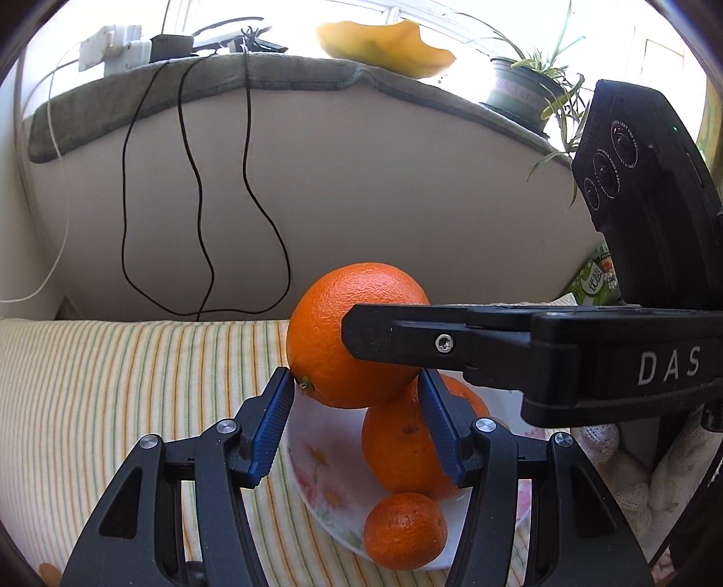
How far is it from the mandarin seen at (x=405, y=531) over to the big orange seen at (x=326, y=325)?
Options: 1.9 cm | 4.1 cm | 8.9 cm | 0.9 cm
8.9 cm
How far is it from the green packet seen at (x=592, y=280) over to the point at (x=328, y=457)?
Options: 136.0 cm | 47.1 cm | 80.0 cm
80.0 cm
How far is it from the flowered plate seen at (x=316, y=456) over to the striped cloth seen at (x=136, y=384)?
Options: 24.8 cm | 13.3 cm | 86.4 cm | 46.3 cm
13.3 cm
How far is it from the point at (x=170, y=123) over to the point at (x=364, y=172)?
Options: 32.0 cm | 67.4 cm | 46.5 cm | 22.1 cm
22.1 cm
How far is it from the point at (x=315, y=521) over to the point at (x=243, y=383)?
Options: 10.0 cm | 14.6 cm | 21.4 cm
10.0 cm
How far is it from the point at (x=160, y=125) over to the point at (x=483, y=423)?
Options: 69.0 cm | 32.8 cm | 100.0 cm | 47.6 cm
32.8 cm
